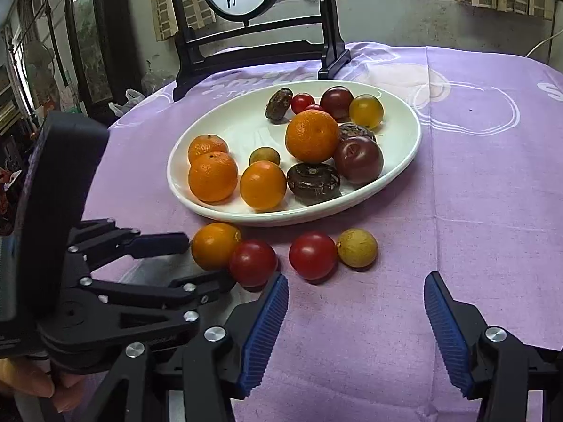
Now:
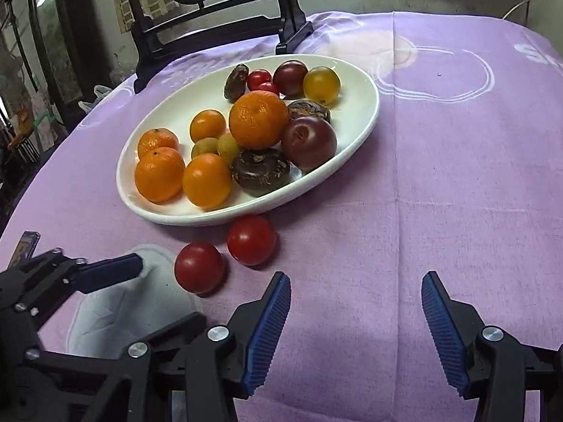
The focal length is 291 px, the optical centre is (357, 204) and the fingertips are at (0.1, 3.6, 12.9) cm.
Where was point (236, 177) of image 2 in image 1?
[291, 185]
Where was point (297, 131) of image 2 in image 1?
[350, 149]
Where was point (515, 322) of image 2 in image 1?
[535, 322]
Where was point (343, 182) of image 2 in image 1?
[387, 199]
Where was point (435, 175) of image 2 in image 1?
[467, 197]
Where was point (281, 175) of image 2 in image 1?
[333, 188]
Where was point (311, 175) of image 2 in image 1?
[362, 190]
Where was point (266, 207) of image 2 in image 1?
[319, 215]
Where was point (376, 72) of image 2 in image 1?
[413, 103]
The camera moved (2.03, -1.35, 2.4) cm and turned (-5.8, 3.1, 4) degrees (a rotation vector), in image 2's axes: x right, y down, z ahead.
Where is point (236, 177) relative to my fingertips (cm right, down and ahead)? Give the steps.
Match in image 1: (291, 185)
Lens distortion: too large to triangulate
Depth by eye ~ 18.8 cm
Right of the camera ~ -8.4 cm
Down from the camera ~ -1.8 cm
From the fingertips = (right, down, depth) - fingertips = (-8.4, -1.8, 18.8) - (0.1, 3.6, 12.9) = (-8.5, -5.4, 5.9) cm
Between the fingers? no
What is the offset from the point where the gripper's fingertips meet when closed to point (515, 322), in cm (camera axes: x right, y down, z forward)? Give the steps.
Match in image 1: (535, 322)
Lens distortion: significant, but it mostly cancels in the depth
Without the rotation = (535, 322) rotated by (5.8, -3.1, -4) degrees = (515, 275)
Shift in y = 275 - 322 = -47 px
Pixels from centre = 275 - 204 = 71 px
Depth = (focal length * move down - pixels from centre * move ahead) / shift = (291 * (-1.35) - 71 * 2.4) / (-47) = (-392.85 - 170.4) / (-47) = -563.25 / (-47) = 12.0 cm
Right of the camera ~ 7.8 cm
Down from the camera ~ 5.9 cm
From the fingertips = (right, down, depth) - fingertips = (7.8, 5.9, 12.0) - (0.1, 3.6, 12.9) = (7.7, 2.3, -0.9) cm
Between the fingers? no
